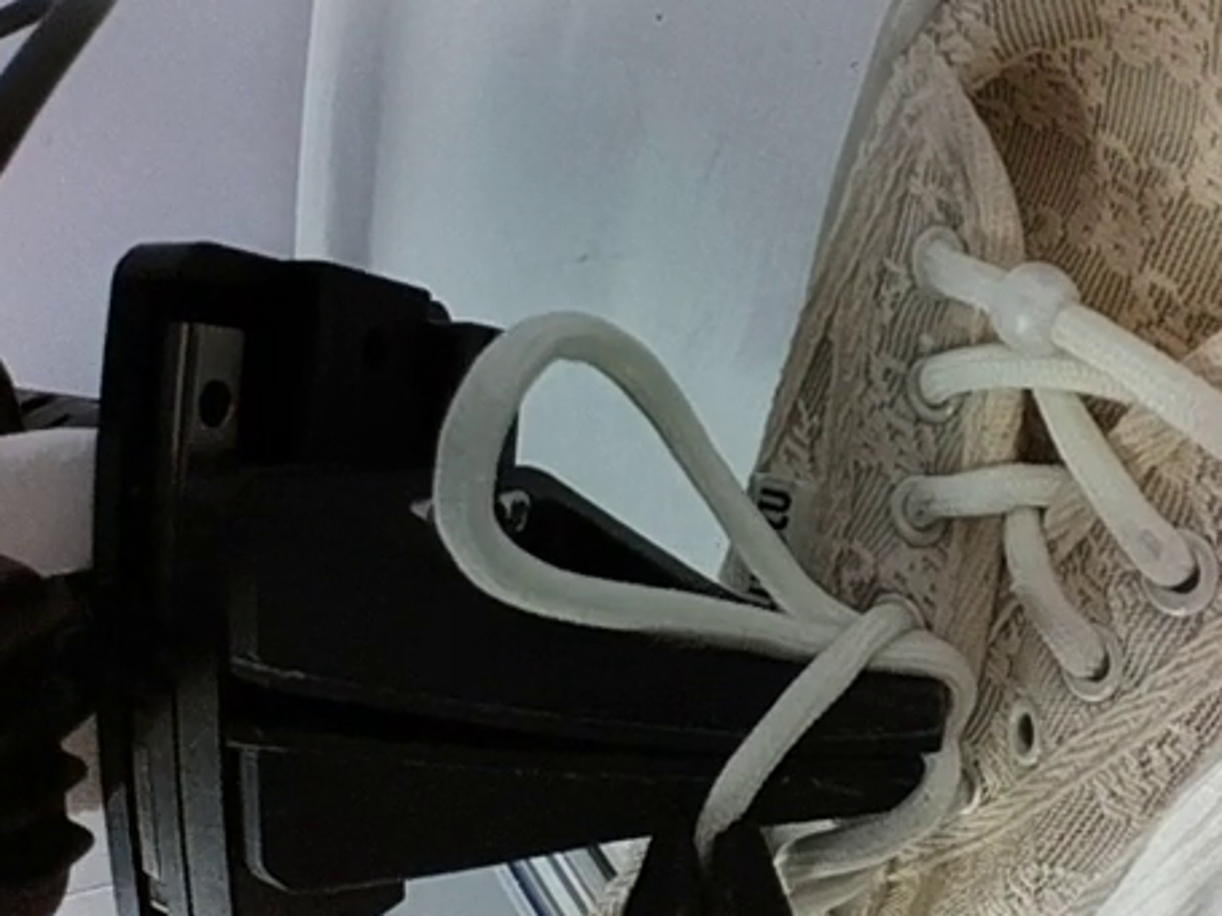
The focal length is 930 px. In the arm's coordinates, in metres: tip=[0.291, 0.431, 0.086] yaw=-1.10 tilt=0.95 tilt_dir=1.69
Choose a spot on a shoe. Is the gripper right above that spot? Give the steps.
Shoe: pixel (1199, 272)
Going straight down, the gripper lands at: (1120, 629)
Error right in the picture: about 0.023 m
Error up in the picture: about 0.062 m
Picture right, in the arm's axes = (cos(yaw), sin(yaw)) = (cos(-1.10), sin(-1.10)) = (0.454, -0.891)
Picture up, in the arm's axes = (-sin(yaw), cos(yaw)) = (0.891, 0.454)
Move = error right * picture right + error up * picture up = 0.023 * (0.454, -0.891) + 0.062 * (0.891, 0.454) = (0.066, 0.008) m
New position = tip + move = (0.291, 0.431) + (0.066, 0.008) = (0.357, 0.439) m
Distance to move = sqrt(0.066^2 + 0.008^2) = 0.066 m
Lined up (within 0.02 m)? 0.066 >= 0.02, so no
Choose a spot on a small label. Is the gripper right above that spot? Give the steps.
Small label: pixel (788, 492)
Going straight down, the gripper lands at: (1120, 629)
Error right in the picture: about -0.026 m
Error up in the picture: about 0.030 m
Picture right, in the arm's axes = (cos(yaw), sin(yaw)) = (cos(-1.10), sin(-1.10)) = (0.454, -0.891)
Picture up, in the arm's axes = (-sin(yaw), cos(yaw)) = (0.891, 0.454)
Move = error right * picture right + error up * picture up = -0.026 * (0.454, -0.891) + 0.030 * (0.891, 0.454) = (0.015, 0.037) m
New position = tip + move = (0.291, 0.431) + (0.015, 0.037) = (0.306, 0.468) m
Distance to move = sqrt(0.015^2 + 0.037^2) = 0.040 m
Lined up (within 0.02 m)? 0.040 >= 0.02, so no
